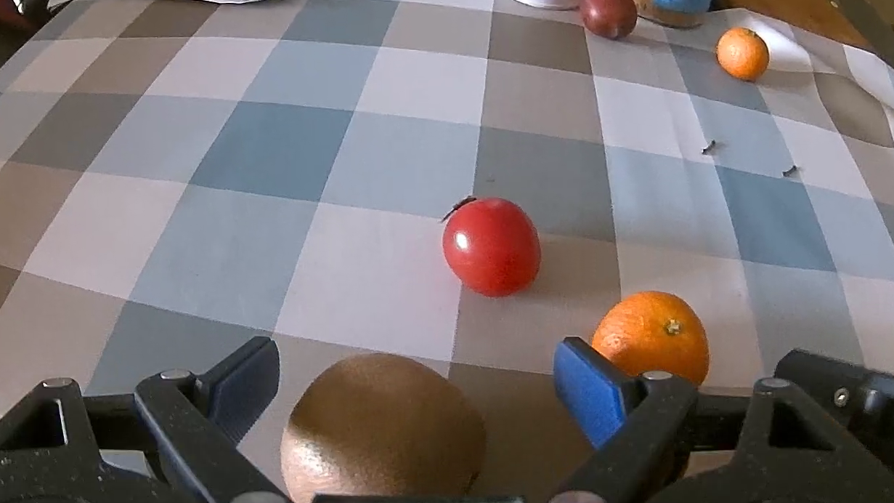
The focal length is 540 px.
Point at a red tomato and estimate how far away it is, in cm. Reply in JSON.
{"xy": [490, 242], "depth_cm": 18.9}
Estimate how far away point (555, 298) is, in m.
0.205
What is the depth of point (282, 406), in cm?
17.2
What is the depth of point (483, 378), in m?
0.183
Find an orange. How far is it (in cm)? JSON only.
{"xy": [652, 331], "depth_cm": 16.1}
